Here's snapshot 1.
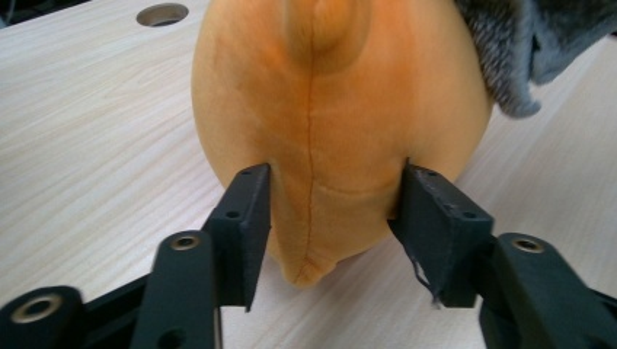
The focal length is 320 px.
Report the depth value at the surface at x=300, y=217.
9.3 cm.
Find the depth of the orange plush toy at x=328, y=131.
It's 7.8 cm away.
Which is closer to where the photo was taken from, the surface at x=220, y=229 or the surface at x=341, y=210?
The surface at x=220, y=229 is nearer.
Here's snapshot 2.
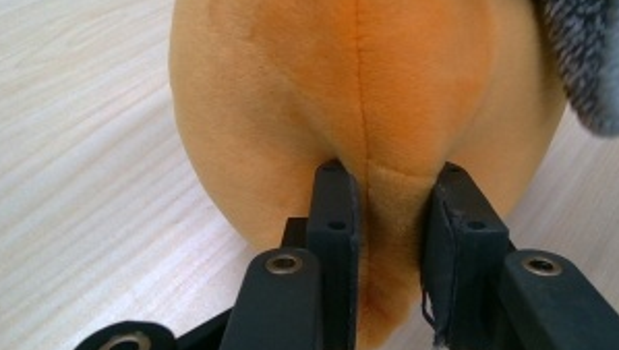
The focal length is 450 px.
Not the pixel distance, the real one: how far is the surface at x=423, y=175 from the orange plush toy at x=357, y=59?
Roughly 2.5 cm.
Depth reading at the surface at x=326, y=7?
It's about 7.2 cm away.
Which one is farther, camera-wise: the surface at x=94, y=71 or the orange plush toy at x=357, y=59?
The surface at x=94, y=71 is further.
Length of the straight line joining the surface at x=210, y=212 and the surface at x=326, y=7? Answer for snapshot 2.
Close to 12.4 cm.
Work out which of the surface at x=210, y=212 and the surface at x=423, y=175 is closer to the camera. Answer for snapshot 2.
The surface at x=423, y=175 is closest.
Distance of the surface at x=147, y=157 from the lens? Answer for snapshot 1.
It's roughly 19.2 cm from the lens.
